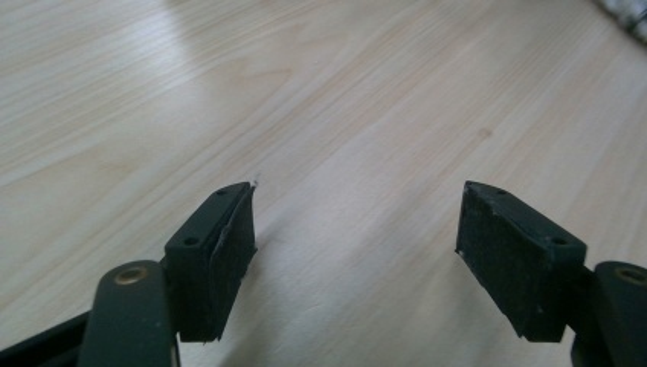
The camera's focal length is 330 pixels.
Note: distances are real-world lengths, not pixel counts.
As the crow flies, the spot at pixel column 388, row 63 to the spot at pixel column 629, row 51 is 13.7 centimetres.
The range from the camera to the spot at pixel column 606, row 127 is 15.0 centimetres.
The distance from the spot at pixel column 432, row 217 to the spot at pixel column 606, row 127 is 10.1 centimetres.
